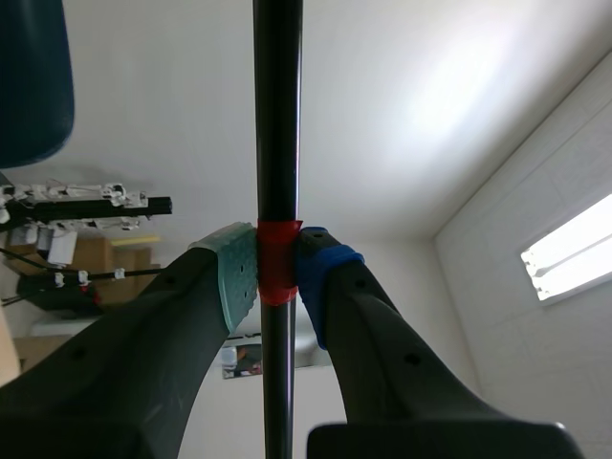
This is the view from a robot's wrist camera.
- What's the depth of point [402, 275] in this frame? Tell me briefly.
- Roughly 9.1 feet.
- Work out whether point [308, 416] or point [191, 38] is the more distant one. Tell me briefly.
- It's point [308, 416].
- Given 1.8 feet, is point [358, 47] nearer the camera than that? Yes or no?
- no
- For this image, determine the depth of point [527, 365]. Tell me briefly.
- Approximately 6.6 feet.
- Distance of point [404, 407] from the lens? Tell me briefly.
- Approximately 0.2 feet.
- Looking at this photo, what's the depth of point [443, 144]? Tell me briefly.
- Estimated at 6.3 feet.
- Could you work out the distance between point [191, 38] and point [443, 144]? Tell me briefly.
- It's about 4.3 feet.
